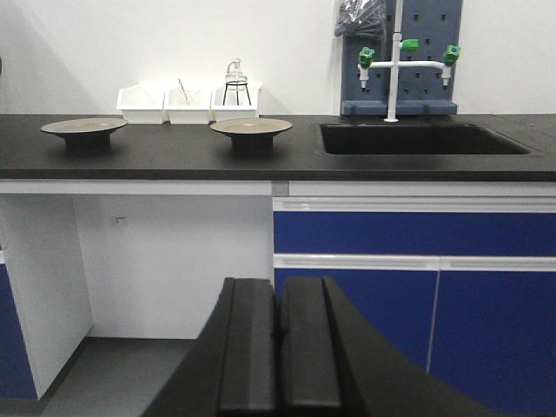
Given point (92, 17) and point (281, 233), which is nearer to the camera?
point (281, 233)

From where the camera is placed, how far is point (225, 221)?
140.7 centimetres

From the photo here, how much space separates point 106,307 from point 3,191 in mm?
667

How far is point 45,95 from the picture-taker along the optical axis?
1685 mm

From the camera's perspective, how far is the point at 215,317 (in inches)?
3.90

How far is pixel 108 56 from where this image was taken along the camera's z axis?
1626mm

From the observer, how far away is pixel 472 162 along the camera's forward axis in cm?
98.5

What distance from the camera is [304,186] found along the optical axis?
97.4 centimetres

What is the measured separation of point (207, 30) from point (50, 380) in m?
1.265

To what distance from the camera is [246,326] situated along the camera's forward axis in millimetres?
96

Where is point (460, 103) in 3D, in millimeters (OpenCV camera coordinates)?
(682, -349, 1634)

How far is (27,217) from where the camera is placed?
3.848 feet

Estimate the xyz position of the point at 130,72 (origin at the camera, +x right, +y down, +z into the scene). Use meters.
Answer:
(-0.563, -0.470, 1.641)

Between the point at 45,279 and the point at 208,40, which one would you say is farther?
the point at 208,40

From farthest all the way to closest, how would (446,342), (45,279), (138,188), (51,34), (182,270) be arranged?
(51,34)
(182,270)
(45,279)
(446,342)
(138,188)

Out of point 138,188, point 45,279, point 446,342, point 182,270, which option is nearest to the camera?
point 138,188

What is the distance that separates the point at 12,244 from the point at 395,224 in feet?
3.157

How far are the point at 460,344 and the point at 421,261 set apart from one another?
0.822 ft

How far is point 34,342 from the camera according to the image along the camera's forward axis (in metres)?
1.216

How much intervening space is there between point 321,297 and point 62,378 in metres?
1.591

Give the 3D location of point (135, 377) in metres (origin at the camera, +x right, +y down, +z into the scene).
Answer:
(-0.470, 0.593, 1.416)

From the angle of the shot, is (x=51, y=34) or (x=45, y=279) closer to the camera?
(x=45, y=279)

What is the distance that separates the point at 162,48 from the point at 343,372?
66.60 inches
